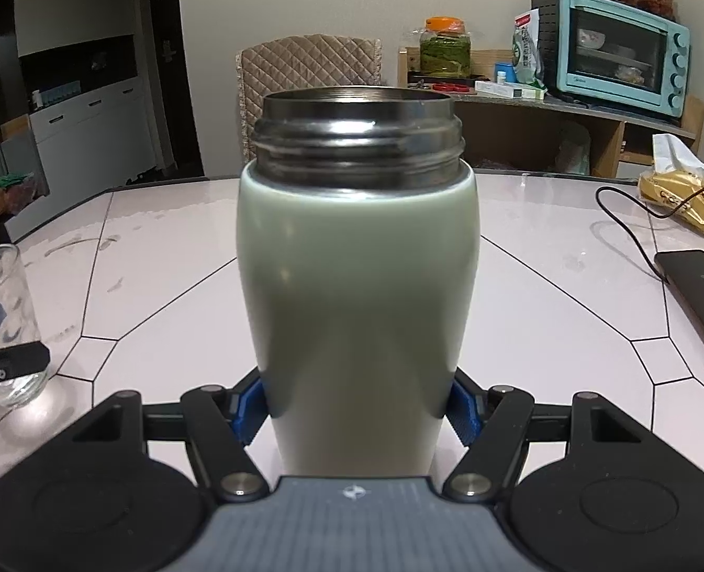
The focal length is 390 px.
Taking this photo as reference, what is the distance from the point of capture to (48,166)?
1631 mm

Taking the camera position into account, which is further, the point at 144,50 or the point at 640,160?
the point at 144,50

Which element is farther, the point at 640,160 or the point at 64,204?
the point at 64,204

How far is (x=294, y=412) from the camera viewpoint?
0.096 metres

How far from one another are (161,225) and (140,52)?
283.2 centimetres

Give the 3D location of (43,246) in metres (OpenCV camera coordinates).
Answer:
(-0.418, -0.049, 0.405)

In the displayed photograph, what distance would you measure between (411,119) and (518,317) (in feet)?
0.766

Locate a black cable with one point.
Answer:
(639, 245)

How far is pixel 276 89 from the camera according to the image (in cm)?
100.5

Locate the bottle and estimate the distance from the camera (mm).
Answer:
(357, 261), 70 mm

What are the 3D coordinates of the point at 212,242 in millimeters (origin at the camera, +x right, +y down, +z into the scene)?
(-141, -44, 376)

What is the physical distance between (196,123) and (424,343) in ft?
4.642

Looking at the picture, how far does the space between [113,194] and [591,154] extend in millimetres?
1114

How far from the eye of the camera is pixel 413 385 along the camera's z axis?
0.297 feet

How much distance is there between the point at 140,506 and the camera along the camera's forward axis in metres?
0.046

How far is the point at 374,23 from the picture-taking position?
991 millimetres

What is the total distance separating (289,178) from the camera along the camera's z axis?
2.72 inches

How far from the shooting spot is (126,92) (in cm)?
220.5

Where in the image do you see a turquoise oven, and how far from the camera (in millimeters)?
[616, 57], 727 millimeters

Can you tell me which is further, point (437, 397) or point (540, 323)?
point (540, 323)

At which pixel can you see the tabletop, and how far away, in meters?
[538,261], 0.320 meters
